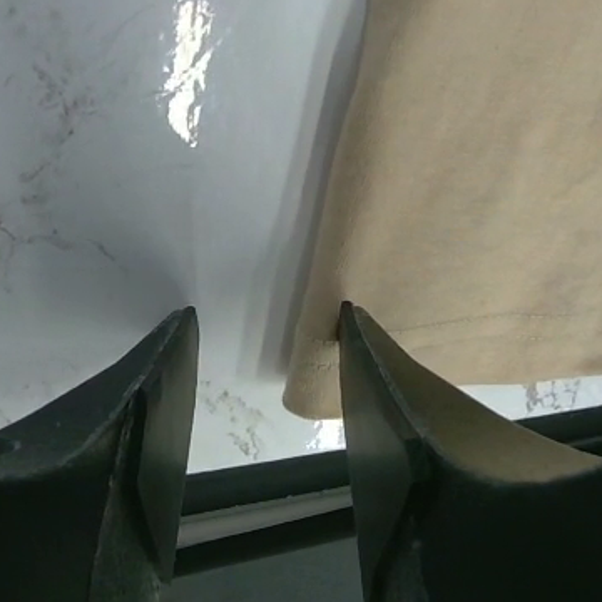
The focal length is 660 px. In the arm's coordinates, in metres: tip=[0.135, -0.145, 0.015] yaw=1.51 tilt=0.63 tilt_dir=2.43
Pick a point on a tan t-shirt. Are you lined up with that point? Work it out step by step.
Tan t-shirt: at (530, 91)
Spot straight below the gripper: (248, 307)
Offset right in the picture ~ 0.073 m
Offset up in the picture ~ 0.048 m
Picture right, in the arm's axes = (cos(yaw), sin(yaw)) = (cos(1.51), sin(1.51)) = (0.061, 0.998)
Picture up, in the arm's axes = (-sin(yaw), cos(yaw)) = (-0.998, 0.061)
Move = offset right * picture right + offset up * picture up = 0.073 * (0.061, 0.998) + 0.048 * (-0.998, 0.061) = (-0.043, 0.076) m
Goal = tip + move = (0.135, -0.145) + (-0.043, 0.076) = (0.092, -0.069) m
Distance to move = sqrt((-0.043)**2 + 0.076**2) = 0.087 m
Lined up (within 0.02 m)? 0.087 >= 0.02, so no
